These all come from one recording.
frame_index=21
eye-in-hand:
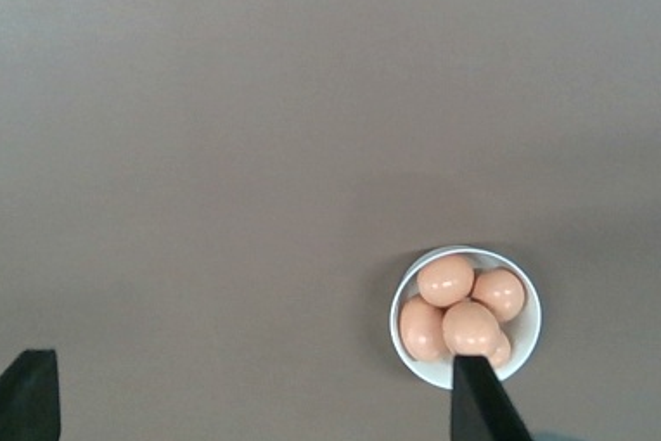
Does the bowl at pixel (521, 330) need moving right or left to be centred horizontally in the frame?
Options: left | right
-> left
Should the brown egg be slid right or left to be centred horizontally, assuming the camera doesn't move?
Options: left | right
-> left
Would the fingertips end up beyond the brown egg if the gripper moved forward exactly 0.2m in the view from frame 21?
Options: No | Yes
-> No
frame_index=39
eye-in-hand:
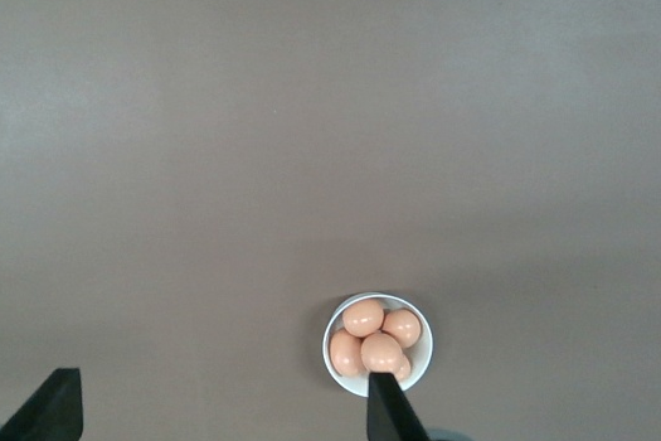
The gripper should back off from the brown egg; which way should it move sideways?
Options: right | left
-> left
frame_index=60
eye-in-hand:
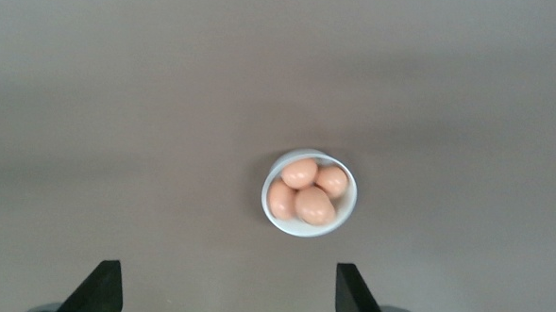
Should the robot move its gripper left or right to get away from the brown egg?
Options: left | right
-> left
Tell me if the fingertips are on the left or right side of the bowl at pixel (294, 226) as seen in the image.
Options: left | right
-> left
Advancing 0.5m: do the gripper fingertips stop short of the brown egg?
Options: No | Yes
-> No
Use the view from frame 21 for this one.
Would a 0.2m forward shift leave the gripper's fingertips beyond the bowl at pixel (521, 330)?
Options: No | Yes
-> No
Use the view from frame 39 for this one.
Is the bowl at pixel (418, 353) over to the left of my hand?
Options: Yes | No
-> No
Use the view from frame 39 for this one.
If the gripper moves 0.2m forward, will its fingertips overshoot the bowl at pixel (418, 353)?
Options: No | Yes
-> No
